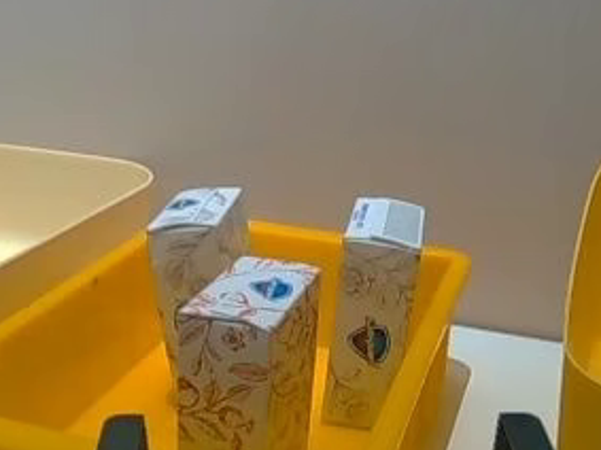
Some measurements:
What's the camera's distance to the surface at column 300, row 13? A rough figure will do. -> around 51 centimeters
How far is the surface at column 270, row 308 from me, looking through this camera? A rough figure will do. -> around 30 centimeters
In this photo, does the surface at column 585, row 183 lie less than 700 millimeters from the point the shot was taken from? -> yes
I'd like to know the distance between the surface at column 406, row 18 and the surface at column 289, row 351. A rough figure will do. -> around 25 centimeters
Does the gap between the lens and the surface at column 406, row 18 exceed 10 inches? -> yes
